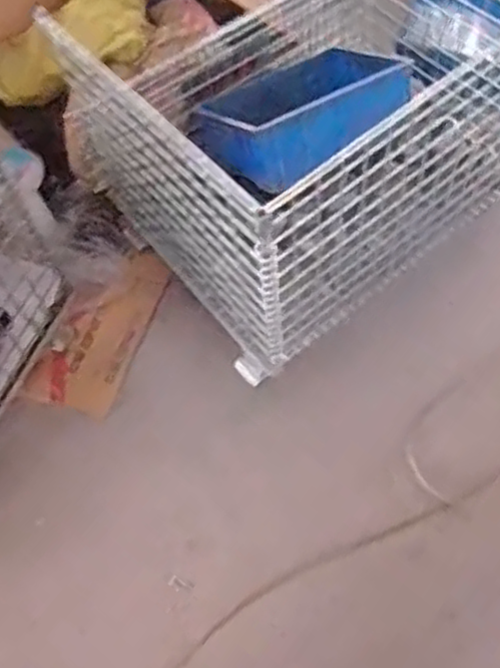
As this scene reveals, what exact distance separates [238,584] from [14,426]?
23.15 inches

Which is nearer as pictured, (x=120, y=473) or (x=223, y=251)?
(x=223, y=251)

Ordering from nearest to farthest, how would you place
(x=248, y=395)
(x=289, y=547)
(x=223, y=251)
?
1. (x=223, y=251)
2. (x=289, y=547)
3. (x=248, y=395)

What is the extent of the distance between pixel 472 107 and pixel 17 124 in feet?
3.666

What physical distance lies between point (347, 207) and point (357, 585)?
72.0 cm

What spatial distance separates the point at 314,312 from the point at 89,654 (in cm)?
75.7

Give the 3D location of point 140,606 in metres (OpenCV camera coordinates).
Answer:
(-0.204, 0.512, 1.431)

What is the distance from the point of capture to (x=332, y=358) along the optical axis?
1.529m

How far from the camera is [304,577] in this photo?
4.600ft

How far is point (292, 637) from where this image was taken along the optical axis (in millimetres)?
1386

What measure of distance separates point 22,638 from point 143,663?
241 mm

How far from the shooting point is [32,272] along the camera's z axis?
4.705 ft

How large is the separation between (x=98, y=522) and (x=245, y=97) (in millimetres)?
1016

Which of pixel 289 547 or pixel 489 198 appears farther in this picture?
pixel 489 198

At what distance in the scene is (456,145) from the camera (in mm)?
1313

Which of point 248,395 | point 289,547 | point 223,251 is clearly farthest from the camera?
point 248,395

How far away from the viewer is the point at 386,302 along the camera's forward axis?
1527mm

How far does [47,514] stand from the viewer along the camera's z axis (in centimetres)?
151.7

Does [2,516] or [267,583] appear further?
[2,516]

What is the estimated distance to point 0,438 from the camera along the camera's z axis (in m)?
1.578

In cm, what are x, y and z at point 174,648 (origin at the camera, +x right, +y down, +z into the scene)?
(-13.4, 57.0, 138.0)

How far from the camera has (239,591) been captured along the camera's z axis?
55.14 inches

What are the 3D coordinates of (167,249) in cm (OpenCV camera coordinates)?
(-18.5, -19.5, 164.7)
